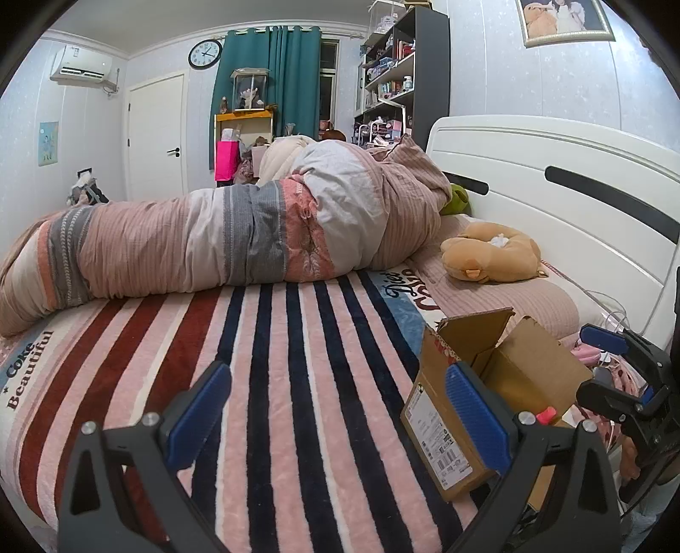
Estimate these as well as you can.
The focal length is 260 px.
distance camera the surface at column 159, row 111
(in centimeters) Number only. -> 195.6
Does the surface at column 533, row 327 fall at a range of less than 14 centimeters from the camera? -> No.
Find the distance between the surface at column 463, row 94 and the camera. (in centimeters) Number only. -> 108.1
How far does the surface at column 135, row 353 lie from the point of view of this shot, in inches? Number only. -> 15.2
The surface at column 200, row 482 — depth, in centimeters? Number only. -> 21.9
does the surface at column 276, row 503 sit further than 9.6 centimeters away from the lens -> Yes.
